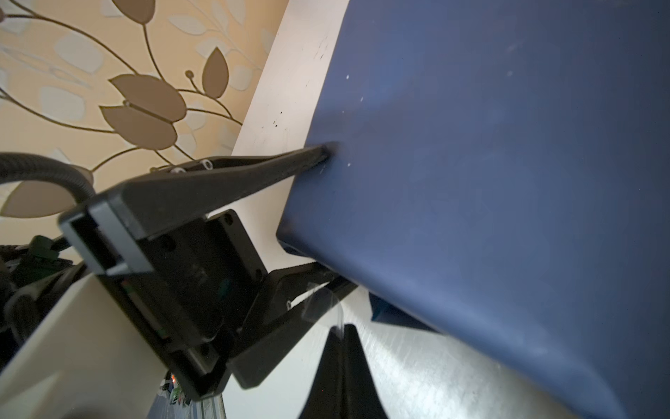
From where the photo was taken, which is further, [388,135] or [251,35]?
[251,35]

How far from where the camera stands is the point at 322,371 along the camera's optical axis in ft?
0.228

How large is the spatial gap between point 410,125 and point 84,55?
27.81 inches

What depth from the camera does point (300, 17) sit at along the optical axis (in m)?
0.468

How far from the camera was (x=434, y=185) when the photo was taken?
2.57 inches

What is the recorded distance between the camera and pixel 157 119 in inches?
22.28

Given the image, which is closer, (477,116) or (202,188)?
(477,116)

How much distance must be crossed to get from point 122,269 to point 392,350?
14.2 cm

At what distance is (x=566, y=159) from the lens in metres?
0.044

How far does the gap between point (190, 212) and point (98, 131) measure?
0.636m

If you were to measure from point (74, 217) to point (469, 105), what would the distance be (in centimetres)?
14.4

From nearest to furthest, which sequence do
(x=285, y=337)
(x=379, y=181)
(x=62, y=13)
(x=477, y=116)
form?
1. (x=477, y=116)
2. (x=379, y=181)
3. (x=285, y=337)
4. (x=62, y=13)

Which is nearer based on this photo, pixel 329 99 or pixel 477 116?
pixel 477 116

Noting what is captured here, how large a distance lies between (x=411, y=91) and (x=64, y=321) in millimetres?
139

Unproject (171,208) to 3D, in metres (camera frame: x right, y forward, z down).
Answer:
(-0.064, 0.095, 0.000)

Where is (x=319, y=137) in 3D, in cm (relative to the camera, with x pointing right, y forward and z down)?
(-0.8, 12.4, -3.6)

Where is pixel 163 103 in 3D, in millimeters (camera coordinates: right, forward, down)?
(-402, 563, -233)

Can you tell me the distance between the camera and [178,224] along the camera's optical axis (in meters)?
0.097

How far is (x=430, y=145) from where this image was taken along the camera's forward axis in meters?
0.070

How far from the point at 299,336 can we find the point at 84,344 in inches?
3.10

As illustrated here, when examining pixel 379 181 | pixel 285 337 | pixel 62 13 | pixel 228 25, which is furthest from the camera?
pixel 228 25

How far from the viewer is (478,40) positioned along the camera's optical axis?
6.5cm

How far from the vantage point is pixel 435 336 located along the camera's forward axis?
0.128 meters
